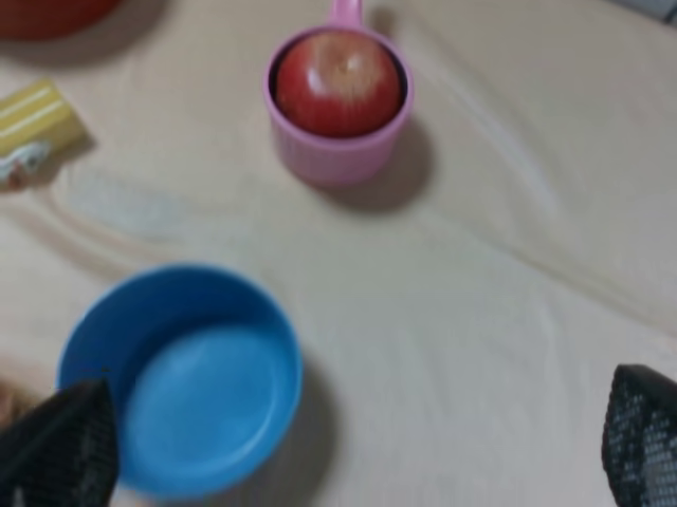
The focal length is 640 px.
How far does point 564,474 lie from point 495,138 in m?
0.207

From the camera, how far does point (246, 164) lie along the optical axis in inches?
15.74

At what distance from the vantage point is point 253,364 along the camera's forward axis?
0.347m

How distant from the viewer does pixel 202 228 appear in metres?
0.382

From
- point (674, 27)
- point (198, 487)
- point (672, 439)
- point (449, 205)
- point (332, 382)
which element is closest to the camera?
point (672, 439)

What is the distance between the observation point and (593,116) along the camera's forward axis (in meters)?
0.426

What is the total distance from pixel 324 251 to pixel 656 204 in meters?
0.210

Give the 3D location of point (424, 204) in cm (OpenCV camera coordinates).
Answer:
(5.5, -3.3, 39.5)

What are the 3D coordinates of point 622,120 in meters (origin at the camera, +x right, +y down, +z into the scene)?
(0.190, -0.090, 0.426)

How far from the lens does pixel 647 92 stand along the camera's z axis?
0.436 m

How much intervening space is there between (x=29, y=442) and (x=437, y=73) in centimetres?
39.7

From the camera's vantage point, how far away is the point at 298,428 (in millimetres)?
340

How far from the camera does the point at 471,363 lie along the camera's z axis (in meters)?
0.358

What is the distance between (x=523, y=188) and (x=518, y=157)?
22 mm

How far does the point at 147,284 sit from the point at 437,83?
0.236 m

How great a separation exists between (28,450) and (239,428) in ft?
0.863

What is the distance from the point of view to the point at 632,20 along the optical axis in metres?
0.461

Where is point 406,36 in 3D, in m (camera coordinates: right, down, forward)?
(0.049, -0.154, 0.446)

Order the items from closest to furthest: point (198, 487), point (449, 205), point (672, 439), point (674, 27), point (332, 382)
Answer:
1. point (672, 439)
2. point (198, 487)
3. point (332, 382)
4. point (449, 205)
5. point (674, 27)

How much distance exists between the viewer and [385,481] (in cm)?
33.2

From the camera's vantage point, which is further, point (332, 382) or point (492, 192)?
point (492, 192)

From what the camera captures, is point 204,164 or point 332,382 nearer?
point 332,382
